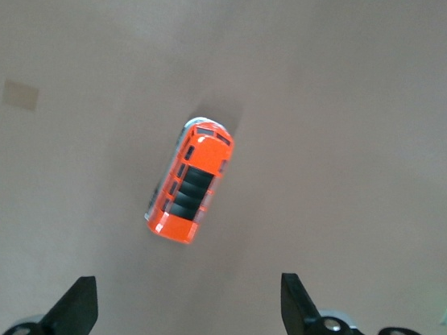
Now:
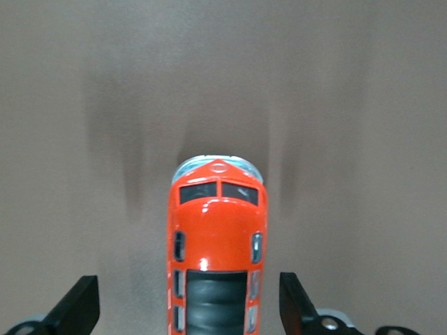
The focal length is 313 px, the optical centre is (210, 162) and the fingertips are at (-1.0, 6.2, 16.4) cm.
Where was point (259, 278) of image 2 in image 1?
[217, 181]
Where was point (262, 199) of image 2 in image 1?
[231, 146]
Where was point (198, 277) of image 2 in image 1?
[193, 170]
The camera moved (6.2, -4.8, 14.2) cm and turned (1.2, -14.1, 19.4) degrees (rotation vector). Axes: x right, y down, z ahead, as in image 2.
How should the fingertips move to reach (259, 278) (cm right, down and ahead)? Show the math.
Same point in image 1: (217, 181)
Lens distortion: small
Without the rotation = (217, 181) rotated by (-1.2, 14.1, -19.4) degrees = (302, 171)
Shift in y = 171 − 278 = -107 px
Pixels from centre = 171 − 162 = 9 px
Depth = (focal length × move down − pixels from centre × move ahead) ÷ shift = (313 × (-4.8) − 9 × 14.2) ÷ (-107) = (-1502.4 − 127.8) ÷ (-107) = -1630.2 ÷ (-107) = 15.2 cm
Right of the camera = (x − centre x) × depth ÷ focal length = (259 − 210) × 15.2 ÷ 313 = 2.4 cm
Down from the camera = (y − centre y) × depth ÷ focal length = (278 − 162) × 15.2 ÷ 313 = 5.6 cm
Offset = (right, down, depth) − fingertips = (2.4, 5.6, 15.2) − (-1.0, 6.2, 16.4) = (3.4, -0.6, -1.2) cm
Between the fingers? maybe
